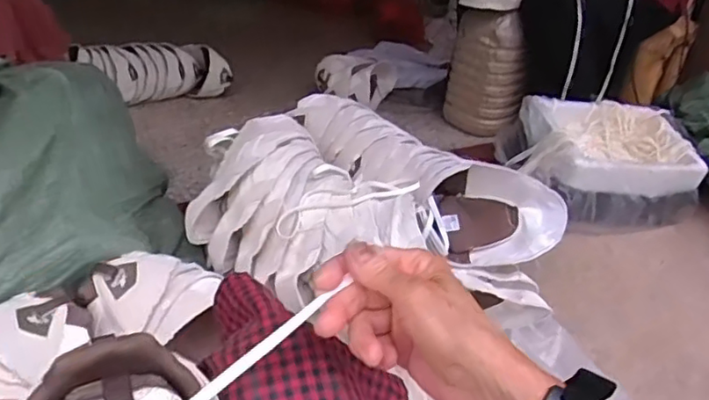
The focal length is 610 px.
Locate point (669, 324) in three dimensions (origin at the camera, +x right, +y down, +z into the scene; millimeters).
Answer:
(563, 222, 1072)

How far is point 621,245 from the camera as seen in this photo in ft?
3.971

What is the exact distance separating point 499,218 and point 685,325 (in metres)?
0.442

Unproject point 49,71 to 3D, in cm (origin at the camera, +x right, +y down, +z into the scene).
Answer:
(-42.3, -17.9, 87.7)

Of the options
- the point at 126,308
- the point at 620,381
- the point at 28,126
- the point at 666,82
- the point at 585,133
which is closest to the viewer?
the point at 126,308

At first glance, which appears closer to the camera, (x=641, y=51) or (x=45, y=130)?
(x=45, y=130)

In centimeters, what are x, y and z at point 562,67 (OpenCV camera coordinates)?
(47.4, -30.1, 136.7)

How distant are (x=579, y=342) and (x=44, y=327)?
0.842 meters

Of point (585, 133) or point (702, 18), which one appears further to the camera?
point (702, 18)

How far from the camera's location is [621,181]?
4.080ft

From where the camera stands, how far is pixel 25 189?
77.4 cm

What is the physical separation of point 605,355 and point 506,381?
0.829 m

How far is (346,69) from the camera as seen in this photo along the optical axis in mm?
1535

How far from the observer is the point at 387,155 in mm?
945

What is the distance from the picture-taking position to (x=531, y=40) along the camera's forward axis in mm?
1375

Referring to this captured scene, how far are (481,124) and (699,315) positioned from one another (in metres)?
0.647

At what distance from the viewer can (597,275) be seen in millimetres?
1179

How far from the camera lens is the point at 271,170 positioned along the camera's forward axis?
83.7 cm

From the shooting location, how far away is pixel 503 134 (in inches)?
56.39

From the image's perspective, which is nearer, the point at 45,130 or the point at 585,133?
the point at 45,130

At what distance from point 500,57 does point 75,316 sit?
1074 mm

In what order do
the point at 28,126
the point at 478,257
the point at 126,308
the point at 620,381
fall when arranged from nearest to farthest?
the point at 126,308 < the point at 28,126 < the point at 478,257 < the point at 620,381

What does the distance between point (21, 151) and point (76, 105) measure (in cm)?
12.3
